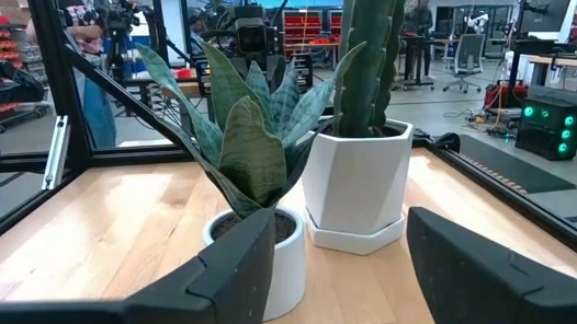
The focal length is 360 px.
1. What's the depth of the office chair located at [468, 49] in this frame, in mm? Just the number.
4661
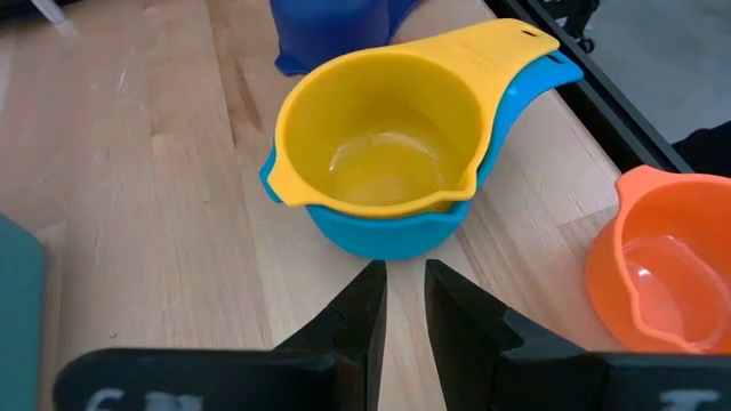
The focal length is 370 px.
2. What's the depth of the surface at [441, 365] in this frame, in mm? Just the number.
88
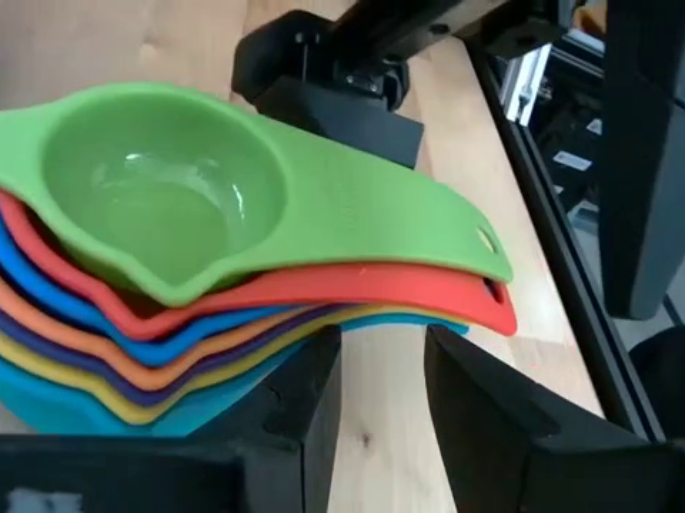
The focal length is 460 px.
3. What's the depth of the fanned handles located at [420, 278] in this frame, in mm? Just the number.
99
